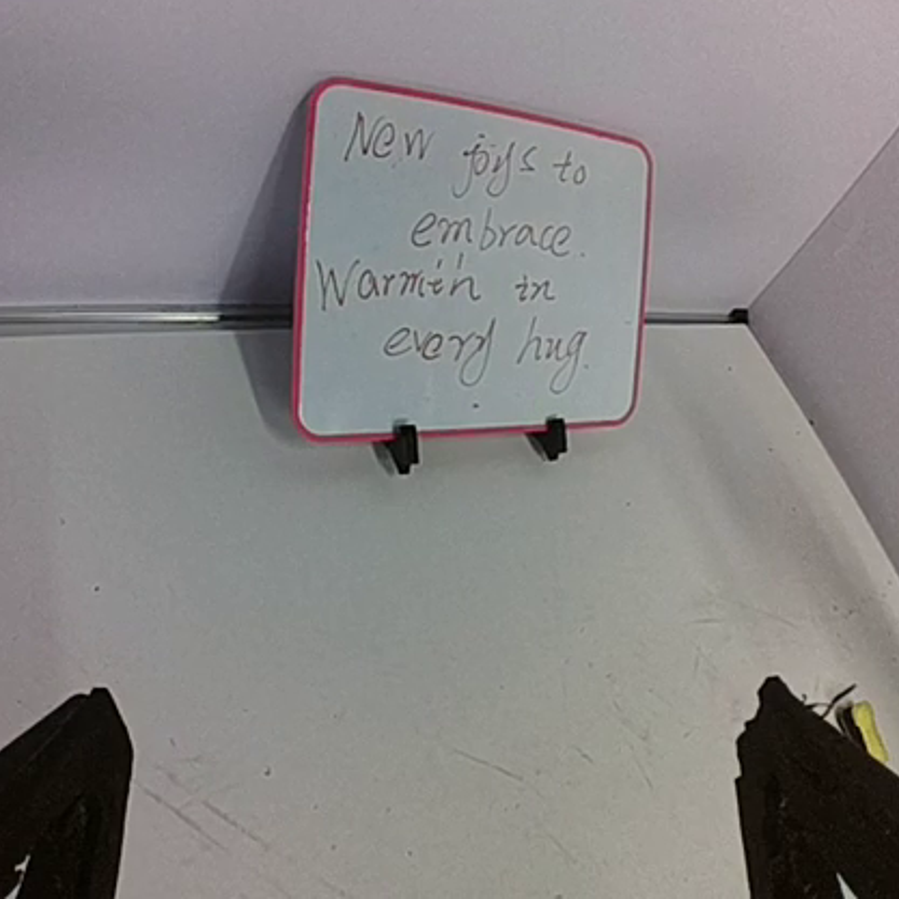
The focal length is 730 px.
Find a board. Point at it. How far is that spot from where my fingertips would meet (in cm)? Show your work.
Where the fingertips would meet: pixel (441, 739), depth ≈ 9.4 cm
Board: pixel (473, 236), depth ≈ 60.1 cm
Forward = object depth − fingertip depth = 60.1 − 9.4 = 50.7 cm
Right of the fingertips ≈ 2.8 cm
Down from the fingertips ≈ -16.1 cm
Distance = √(forward² + right² + down²) = √(50.7² + 2.8² + (-16.1)²) = 53.3 cm
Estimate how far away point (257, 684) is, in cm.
45.1
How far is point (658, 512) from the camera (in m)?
0.687
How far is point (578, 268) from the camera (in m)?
0.658
